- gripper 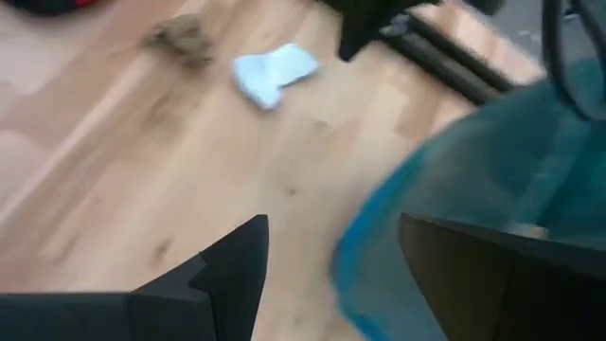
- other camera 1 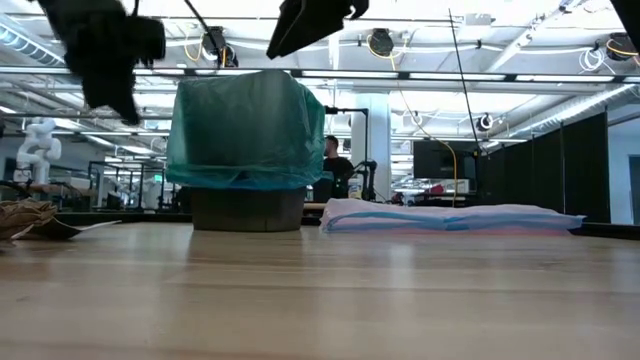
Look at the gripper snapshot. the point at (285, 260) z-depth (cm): 32.3
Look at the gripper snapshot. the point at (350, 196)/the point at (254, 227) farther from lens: point at (350, 196)
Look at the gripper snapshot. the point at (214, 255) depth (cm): 7.4
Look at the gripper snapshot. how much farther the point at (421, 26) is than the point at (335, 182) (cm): 9.7
